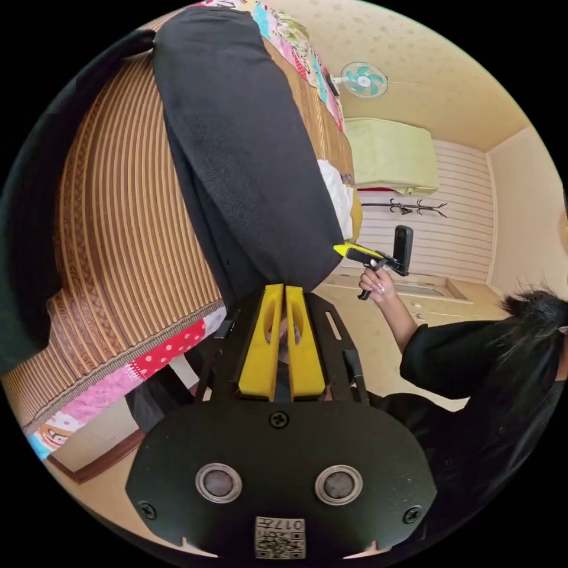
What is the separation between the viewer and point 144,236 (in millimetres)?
145

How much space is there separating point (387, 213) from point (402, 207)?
24.9cm

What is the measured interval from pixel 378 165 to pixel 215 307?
241.9cm

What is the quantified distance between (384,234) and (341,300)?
1.339m

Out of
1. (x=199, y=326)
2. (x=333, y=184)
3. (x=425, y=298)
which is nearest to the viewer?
(x=199, y=326)

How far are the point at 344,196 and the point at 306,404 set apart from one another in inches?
30.77

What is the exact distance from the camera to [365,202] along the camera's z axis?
2107 mm

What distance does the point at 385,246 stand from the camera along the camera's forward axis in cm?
232.3

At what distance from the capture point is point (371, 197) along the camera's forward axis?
2026 millimetres

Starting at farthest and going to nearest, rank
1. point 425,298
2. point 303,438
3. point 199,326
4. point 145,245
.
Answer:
point 425,298
point 199,326
point 145,245
point 303,438

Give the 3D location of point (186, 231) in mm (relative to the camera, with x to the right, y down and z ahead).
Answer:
(-134, -79, 190)

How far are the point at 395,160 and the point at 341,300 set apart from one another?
1942 millimetres

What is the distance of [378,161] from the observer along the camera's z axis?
1522mm

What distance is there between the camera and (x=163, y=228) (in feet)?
0.535

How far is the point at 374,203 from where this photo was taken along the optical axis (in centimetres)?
203.0

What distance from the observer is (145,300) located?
15.6cm

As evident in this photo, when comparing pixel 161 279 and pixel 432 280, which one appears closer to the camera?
pixel 161 279

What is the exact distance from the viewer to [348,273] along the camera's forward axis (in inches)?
113.73

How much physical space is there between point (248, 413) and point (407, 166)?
257.4cm

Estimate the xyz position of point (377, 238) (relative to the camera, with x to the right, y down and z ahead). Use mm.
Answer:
(1431, -815, 2318)

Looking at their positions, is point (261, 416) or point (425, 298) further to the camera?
point (425, 298)

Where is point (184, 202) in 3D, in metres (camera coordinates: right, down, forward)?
(-0.136, -0.116, 0.179)

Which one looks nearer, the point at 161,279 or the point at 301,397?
the point at 301,397
